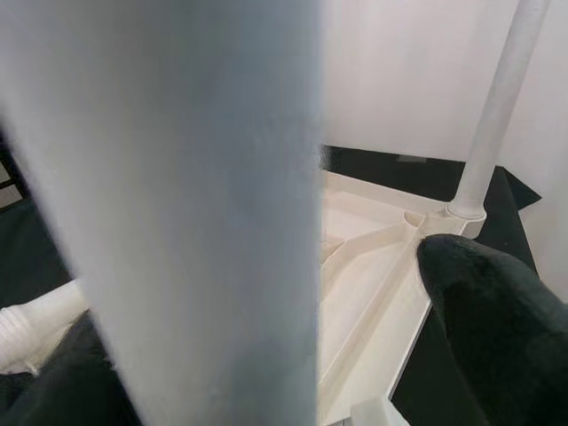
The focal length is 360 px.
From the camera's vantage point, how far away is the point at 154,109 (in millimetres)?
55

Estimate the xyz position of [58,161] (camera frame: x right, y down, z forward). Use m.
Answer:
(-0.035, -0.009, 0.056)

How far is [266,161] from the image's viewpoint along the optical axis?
64mm

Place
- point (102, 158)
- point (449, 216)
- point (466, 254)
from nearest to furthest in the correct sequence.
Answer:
1. point (102, 158)
2. point (466, 254)
3. point (449, 216)

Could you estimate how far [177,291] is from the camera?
0.213 feet

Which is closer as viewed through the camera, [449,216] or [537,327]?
[537,327]

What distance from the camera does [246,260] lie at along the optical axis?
67 millimetres

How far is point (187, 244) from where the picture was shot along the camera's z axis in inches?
2.48

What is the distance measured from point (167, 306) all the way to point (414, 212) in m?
0.478

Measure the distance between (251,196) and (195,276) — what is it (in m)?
0.017

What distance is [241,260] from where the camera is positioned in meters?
0.066

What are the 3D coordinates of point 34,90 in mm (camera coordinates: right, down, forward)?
(-45, -22, 64)

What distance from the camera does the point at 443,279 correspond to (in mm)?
81

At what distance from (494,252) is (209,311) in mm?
63

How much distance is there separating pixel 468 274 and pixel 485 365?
0.018 metres

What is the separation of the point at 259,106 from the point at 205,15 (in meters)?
0.015

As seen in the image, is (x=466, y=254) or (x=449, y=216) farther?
(x=449, y=216)

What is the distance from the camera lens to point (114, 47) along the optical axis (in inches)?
1.99

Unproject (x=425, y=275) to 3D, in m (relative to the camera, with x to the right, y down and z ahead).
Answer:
(0.035, 0.015, 0.092)

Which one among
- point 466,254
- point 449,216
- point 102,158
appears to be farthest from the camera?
point 449,216

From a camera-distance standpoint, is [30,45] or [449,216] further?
[449,216]

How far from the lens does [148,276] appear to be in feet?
0.211
